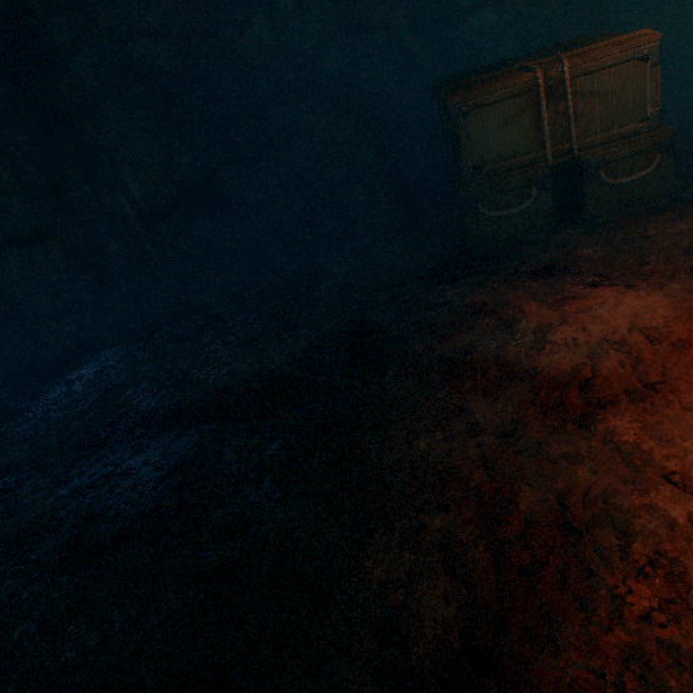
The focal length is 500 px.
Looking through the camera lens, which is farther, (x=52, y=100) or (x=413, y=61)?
(x=413, y=61)

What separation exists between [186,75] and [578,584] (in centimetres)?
864

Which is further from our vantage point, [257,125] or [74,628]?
[257,125]

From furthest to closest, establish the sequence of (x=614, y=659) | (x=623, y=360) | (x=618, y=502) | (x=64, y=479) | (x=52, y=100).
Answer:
1. (x=52, y=100)
2. (x=64, y=479)
3. (x=623, y=360)
4. (x=618, y=502)
5. (x=614, y=659)

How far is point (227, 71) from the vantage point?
27.7ft

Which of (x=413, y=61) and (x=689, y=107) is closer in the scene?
(x=689, y=107)

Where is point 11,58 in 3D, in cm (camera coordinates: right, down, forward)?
(-423, -366, 696)

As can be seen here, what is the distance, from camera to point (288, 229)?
8021 mm

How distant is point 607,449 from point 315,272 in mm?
5115

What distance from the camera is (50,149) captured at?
7.15 m

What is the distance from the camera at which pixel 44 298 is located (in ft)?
22.5

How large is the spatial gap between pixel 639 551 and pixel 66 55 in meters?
8.26

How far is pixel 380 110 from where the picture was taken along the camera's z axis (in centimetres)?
868

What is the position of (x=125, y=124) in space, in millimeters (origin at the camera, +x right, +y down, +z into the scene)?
(-2840, -2890, 6958)

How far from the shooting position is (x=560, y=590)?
2248mm

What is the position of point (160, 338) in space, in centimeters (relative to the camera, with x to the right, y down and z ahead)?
(-239, -9, 681)

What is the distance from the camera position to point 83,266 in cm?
699

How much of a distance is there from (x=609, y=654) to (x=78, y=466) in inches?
181

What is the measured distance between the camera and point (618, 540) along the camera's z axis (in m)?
2.28

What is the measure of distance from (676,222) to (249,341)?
15.6 ft

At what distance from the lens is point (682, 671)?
1.75 meters

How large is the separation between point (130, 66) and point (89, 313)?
3472mm

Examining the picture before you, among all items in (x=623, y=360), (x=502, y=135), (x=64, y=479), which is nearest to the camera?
(x=623, y=360)
